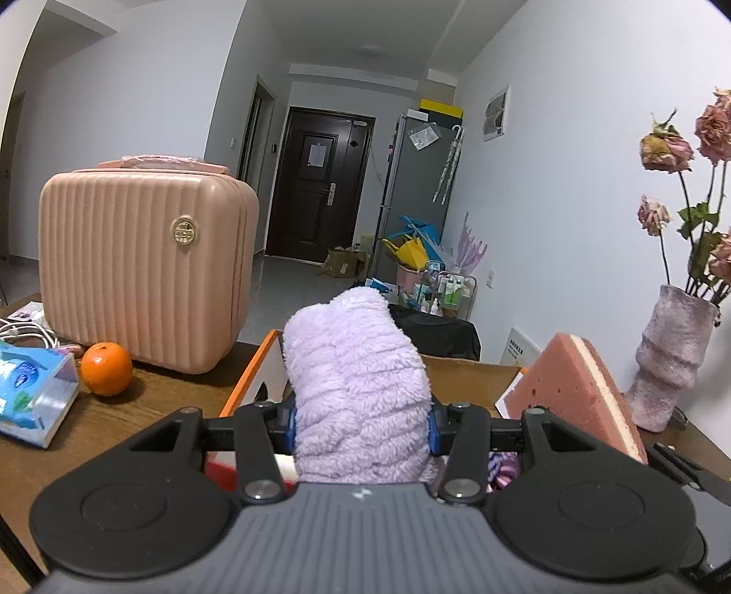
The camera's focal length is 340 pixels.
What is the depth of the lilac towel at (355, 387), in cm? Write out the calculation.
Actual size: about 4.6 cm
Edge pixels: (296, 394), (428, 380)
Size in the image = sqrt((428 - 296)^2 + (394 - 380)^2) = 133 px
Depth = focal length * actual size / size in the image = 340 * 4.6 / 133 = 11.8 cm
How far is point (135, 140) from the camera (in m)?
2.08
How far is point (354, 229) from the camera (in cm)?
460.8
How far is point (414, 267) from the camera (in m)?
2.48
